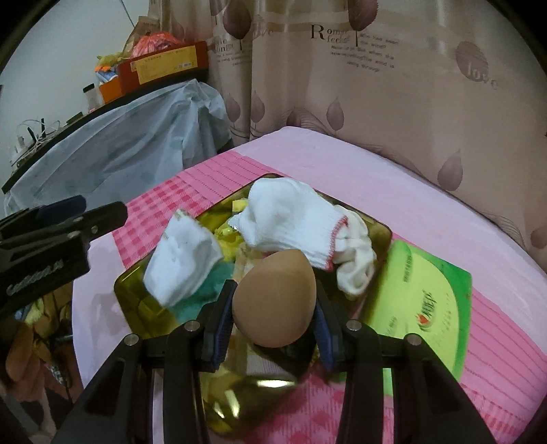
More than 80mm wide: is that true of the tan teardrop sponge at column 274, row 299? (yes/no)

no

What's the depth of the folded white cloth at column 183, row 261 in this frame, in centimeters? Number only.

16.4

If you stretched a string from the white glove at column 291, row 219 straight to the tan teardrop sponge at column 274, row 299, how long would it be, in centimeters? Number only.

8.0

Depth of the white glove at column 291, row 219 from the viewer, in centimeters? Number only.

15.6

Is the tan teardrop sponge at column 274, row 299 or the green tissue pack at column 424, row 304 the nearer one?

tan teardrop sponge

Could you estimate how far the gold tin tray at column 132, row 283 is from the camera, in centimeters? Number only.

17.2

